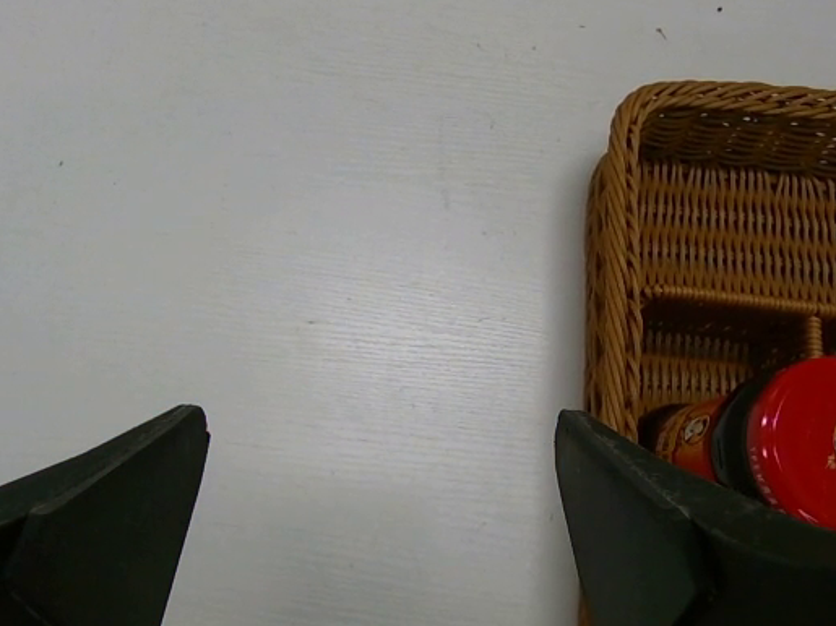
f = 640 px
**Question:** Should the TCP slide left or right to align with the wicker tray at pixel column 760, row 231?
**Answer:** right

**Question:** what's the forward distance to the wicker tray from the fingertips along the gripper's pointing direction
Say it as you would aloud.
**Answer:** twenty-two centimetres

